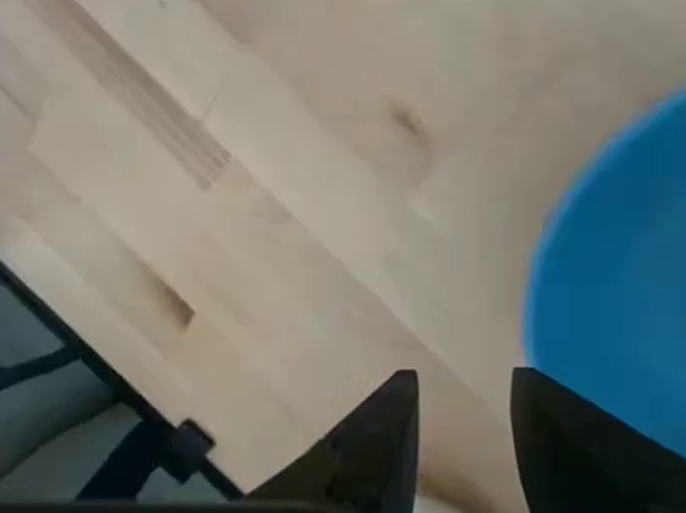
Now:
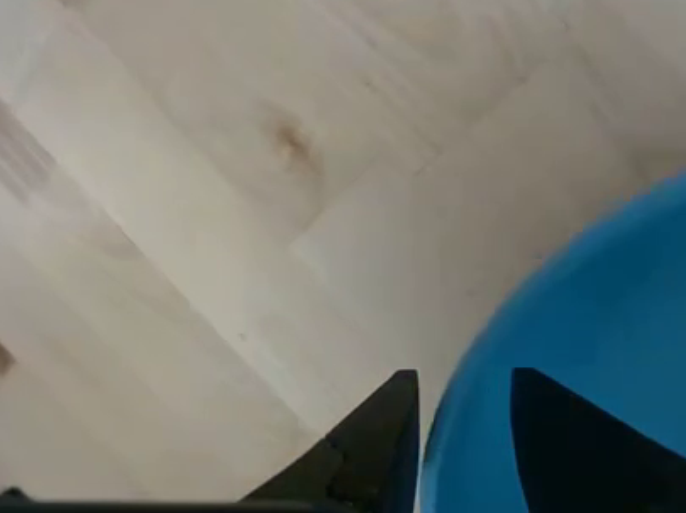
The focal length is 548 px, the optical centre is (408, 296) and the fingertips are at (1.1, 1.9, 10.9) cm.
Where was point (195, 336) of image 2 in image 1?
[334, 277]
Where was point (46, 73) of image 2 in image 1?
[228, 94]
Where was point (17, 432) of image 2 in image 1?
[196, 373]
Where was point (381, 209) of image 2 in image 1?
[473, 162]
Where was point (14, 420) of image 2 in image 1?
[193, 364]
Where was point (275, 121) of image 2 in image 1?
[393, 108]
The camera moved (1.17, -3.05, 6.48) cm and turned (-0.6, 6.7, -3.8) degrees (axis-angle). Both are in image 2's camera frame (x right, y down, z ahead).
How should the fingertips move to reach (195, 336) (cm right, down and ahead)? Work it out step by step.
Match in image 1: (334, 277)
Lens distortion: small
With the camera's turn undone = (334, 277) rotated by (0.6, -6.7, 3.8) degrees = (269, 264)
Shift in x = 269 − 195 = 74 px
Pixels from centre = 269 − 408 = -139 px
Depth = (focal length × move right − pixels from centre × move ahead) ÷ shift = (548 × 1.17 − (-139) × 6.48) ÷ 74 = (641.16 − (-900.72)) ÷ 74 = 1541.88 ÷ 74 = 20.8 cm
Right of the camera = (x − centre x) × depth ÷ focal length = (195 − 408) × 20.8 ÷ 548 = -8.1 cm
Down from the camera = (y − centre y) × depth ÷ focal length = (336 − 296) × 20.8 ÷ 548 = 1.5 cm
Offset = (right, down, depth) − fingertips = (-8.1, 1.5, 20.8) − (1.1, 1.9, 10.9) = (-9.2, -0.4, 9.9) cm
Between the fingers? no
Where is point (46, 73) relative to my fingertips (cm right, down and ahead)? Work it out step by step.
Match in image 1: (228, 94)
Lens distortion: small
With the camera's turn undone = (228, 94) rotated by (0.6, -6.7, 3.8) degrees = (168, 64)
Shift in x = 168 − 46 = 122 px
Pixels from centre = 168 − 408 = -240 px
Depth = (focal length × move right − pixels from centre × move ahead) ÷ shift = (548 × 1.17 − (-240) × 6.48) ÷ 122 = (641.16 − (-1555.2)) ÷ 122 = 2196.36 ÷ 122 = 18.0 cm
Right of the camera = (x − centre x) × depth ÷ focal length = (46 − 408) × 18.0 ÷ 548 = -11.9 cm
Down from the camera = (y − centre y) × depth ÷ focal length = (73 − 296) × 18.0 ÷ 548 = -7.3 cm
Offset = (right, down, depth) − fingertips = (-11.9, -7.3, 18.0) − (1.1, 1.9, 10.9) = (-13.0, -9.2, 7.1) cm
Between the fingers? no
